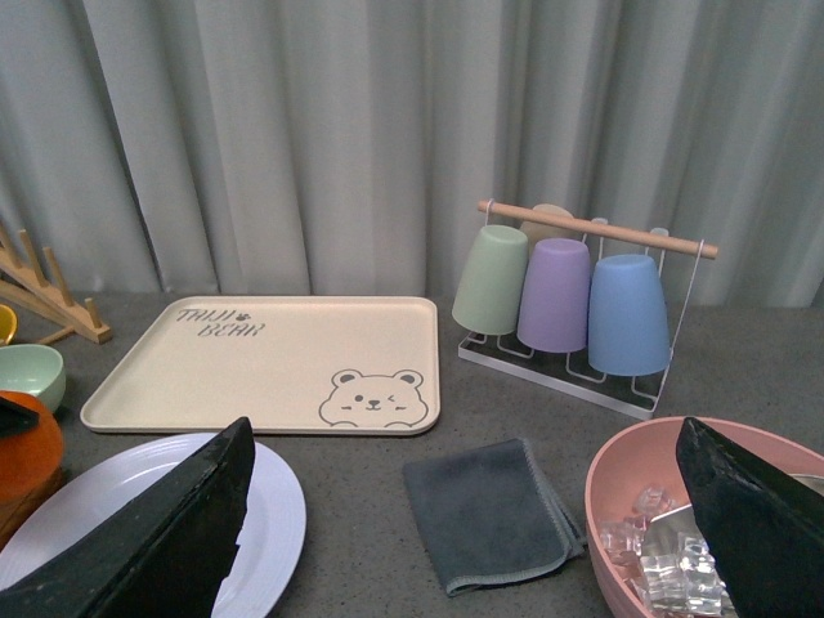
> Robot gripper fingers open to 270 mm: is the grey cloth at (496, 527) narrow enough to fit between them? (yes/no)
yes
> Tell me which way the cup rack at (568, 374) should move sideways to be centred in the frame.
left
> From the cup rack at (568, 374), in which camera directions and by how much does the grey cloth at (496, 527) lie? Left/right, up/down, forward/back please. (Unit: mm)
left: 113 mm, then down: 104 mm, then back: 179 mm
